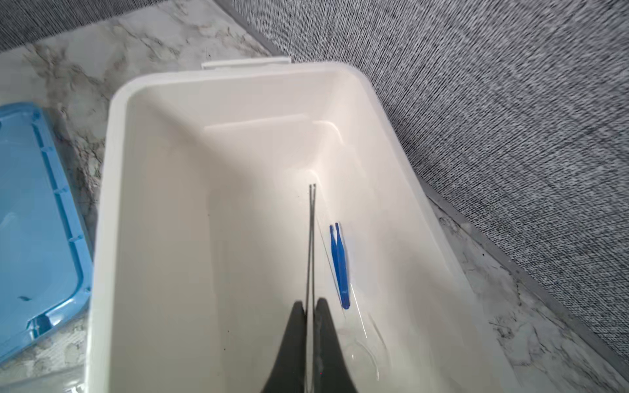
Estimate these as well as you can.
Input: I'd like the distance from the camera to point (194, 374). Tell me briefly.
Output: The distance between the lens and point (194, 374) is 0.198 m.
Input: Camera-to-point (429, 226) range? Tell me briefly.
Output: From where the picture was taken, point (429, 226) is about 0.173 m away.
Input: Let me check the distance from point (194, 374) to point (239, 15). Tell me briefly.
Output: The 3D distance between point (194, 374) and point (239, 15) comes to 0.669 m.
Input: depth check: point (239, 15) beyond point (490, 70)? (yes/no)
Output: Yes
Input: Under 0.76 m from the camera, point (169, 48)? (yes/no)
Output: Yes
